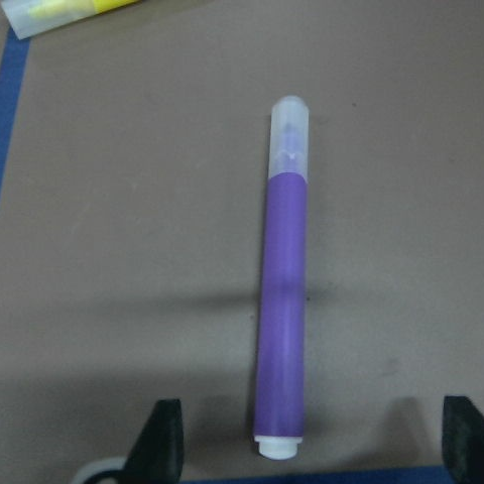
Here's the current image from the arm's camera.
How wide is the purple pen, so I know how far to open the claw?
1.6 centimeters
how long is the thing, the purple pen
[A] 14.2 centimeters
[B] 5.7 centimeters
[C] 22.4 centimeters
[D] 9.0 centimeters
A
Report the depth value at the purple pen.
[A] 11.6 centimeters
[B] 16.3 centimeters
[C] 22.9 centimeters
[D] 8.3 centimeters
B
